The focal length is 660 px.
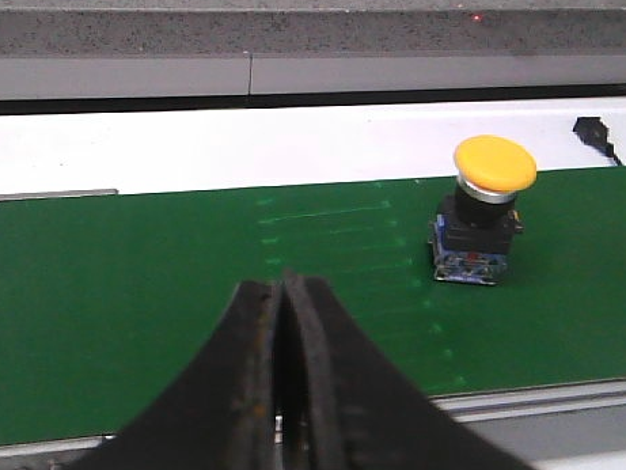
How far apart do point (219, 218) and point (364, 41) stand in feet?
0.81

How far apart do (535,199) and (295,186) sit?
149 millimetres

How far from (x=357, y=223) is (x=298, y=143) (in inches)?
7.05

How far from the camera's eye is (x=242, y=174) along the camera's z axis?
0.52 meters

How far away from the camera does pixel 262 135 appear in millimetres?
554

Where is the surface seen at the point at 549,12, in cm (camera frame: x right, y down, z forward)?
(19.8, -18.6, 55.8)

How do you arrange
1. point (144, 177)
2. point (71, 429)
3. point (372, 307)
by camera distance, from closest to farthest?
1. point (71, 429)
2. point (372, 307)
3. point (144, 177)

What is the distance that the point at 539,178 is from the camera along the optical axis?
0.43m

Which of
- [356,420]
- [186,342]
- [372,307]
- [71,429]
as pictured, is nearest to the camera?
[356,420]

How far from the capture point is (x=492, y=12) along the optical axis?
0.55 metres

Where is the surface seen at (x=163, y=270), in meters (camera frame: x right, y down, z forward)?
(-0.079, 0.019, 0.353)

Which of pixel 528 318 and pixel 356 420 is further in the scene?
pixel 528 318

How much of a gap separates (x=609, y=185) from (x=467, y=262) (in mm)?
142

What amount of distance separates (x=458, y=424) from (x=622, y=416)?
346 millimetres

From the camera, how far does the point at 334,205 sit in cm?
39.9

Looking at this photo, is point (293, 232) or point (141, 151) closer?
point (293, 232)

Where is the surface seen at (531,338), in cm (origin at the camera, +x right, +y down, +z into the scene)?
(10.8, 5.1, 34.5)

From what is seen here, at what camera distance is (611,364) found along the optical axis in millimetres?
338

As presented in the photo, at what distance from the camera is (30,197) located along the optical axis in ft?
1.24

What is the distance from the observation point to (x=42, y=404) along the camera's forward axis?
0.29 meters

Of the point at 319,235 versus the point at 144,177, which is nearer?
the point at 319,235

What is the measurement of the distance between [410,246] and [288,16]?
240mm

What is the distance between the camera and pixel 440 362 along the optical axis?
12.99 inches
